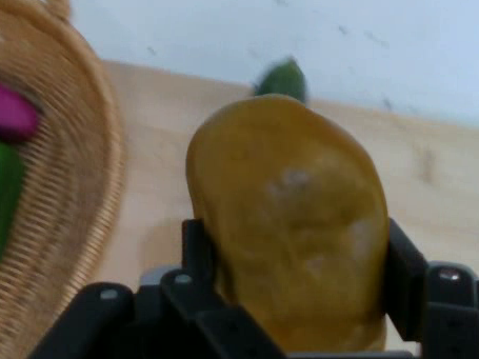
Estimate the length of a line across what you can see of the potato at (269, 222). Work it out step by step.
Real size ≈ 4.7 cm
Edges: (204, 224), (388, 221)
Apparent size = √((388 - 204)² + (224 - 221)²) = 184 px
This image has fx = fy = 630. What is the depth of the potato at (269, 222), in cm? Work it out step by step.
Distance from the camera = focal length × real size / apparent size = 630 × 4.7 / 184 = 16.1 cm
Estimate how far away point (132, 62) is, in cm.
48.7
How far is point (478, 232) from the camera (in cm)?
40.2
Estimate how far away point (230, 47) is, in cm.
48.2
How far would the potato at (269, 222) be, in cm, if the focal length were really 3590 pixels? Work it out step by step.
Distance from the camera = focal length × real size / apparent size = 3590 × 4.7 / 184 = 91.7 cm
